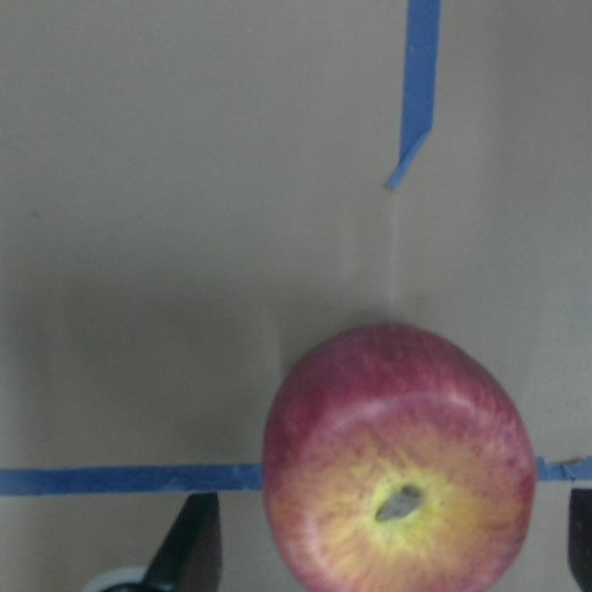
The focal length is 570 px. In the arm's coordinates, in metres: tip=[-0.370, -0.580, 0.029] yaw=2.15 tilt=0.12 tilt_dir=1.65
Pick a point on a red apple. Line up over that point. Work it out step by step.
Red apple: at (398, 459)
Where the gripper would land: (390, 503)
Offset right in the picture ≈ -0.002 m
Offset up in the picture ≈ 0.025 m
Picture right, in the arm's axes = (cos(yaw), sin(yaw)) = (cos(2.15), sin(2.15)) = (-0.547, 0.837)
Picture up, in the arm's axes = (-sin(yaw), cos(yaw)) = (-0.837, -0.547)
Move = offset right × picture right + offset up × picture up = -0.002 × (-0.547, 0.837) + 0.025 × (-0.837, -0.547) = (-0.020, -0.015) m
New position = tip + move = (-0.370, -0.580) + (-0.020, -0.015) = (-0.390, -0.595) m
Distance to move = √((-0.020)² + (-0.015)²) = 0.025 m
Lined up already (within 0.02 m)? 0.025 ≥ 0.02, so no
